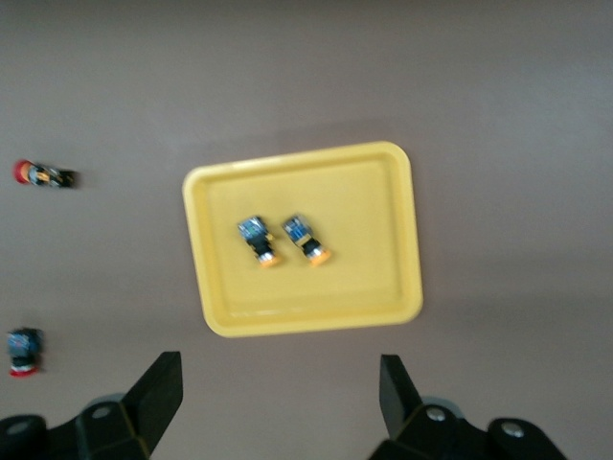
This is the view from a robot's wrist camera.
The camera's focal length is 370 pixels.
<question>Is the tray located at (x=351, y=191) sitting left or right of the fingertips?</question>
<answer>The tray? right.</answer>
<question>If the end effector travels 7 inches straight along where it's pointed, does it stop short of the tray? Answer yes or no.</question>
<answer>yes</answer>
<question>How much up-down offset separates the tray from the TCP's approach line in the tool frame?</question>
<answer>Should be 3 inches up.</answer>
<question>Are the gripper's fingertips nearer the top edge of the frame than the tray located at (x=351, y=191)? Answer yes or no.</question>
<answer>No.</answer>
